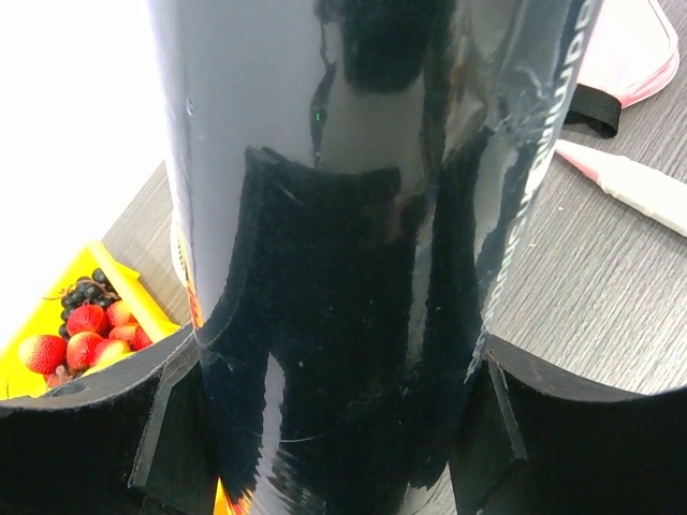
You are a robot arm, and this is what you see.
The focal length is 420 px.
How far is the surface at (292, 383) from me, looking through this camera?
7.4 centimetres

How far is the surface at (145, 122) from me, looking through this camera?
61.0 centimetres

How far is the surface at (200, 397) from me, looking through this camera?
10.0 centimetres

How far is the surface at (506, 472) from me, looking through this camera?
7.7 centimetres

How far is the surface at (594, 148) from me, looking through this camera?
31.2 centimetres

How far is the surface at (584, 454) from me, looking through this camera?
5.6 centimetres

